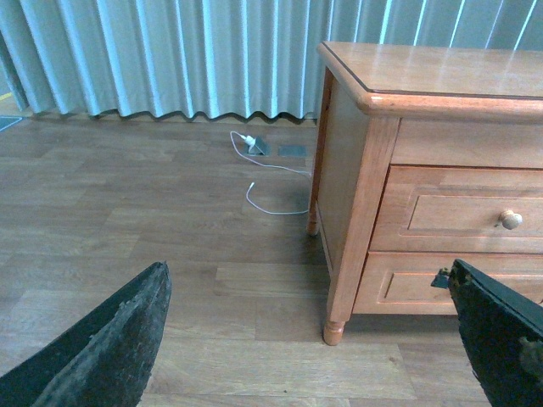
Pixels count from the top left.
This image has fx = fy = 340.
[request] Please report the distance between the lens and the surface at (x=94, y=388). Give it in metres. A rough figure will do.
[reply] 0.07 m
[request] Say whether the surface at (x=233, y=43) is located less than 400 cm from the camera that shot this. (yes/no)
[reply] Yes
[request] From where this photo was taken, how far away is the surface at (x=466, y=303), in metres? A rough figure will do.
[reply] 0.09 m
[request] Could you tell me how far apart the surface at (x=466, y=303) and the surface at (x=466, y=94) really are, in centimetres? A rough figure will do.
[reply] 37 cm
